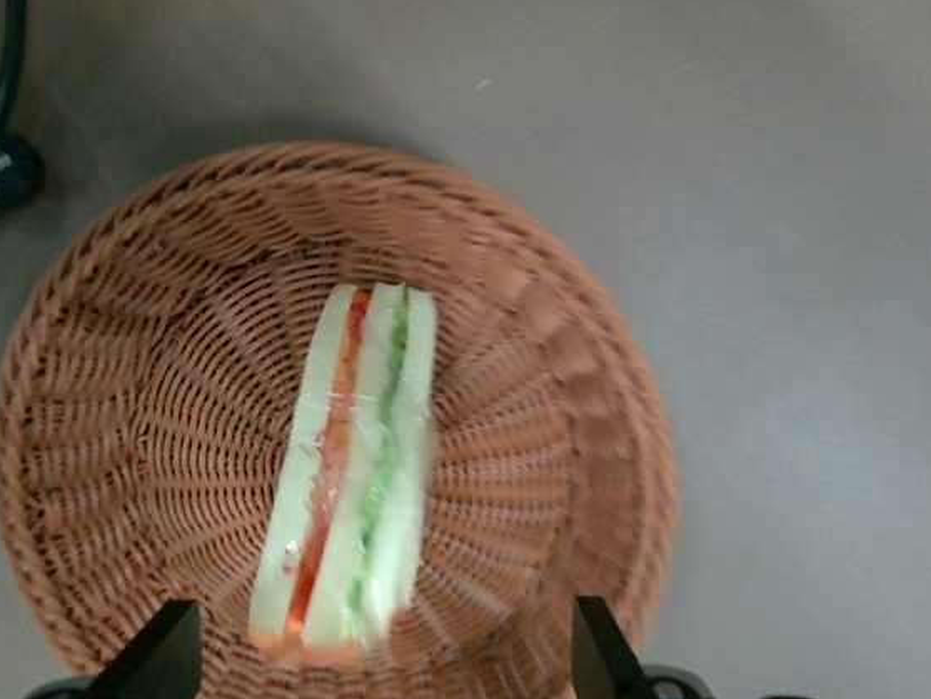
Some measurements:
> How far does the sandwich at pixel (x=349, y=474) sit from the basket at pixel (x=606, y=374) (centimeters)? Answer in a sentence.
The distance separating the basket and the sandwich is roughly 10.7 cm.
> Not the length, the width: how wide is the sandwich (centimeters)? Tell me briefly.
The sandwich measures 5.2 cm across.
